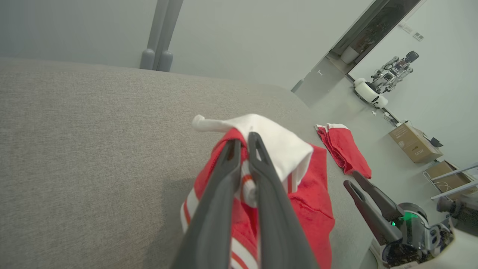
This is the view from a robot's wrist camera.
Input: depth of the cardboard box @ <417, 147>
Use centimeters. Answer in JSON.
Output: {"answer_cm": 234.9}
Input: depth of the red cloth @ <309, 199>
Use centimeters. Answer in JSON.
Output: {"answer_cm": 23.2}
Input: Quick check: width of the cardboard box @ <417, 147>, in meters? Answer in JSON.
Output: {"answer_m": 0.335}
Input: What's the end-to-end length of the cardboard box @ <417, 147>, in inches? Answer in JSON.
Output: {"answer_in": 24.3}
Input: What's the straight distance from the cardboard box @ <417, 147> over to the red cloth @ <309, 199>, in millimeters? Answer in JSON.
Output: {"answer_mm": 3131}
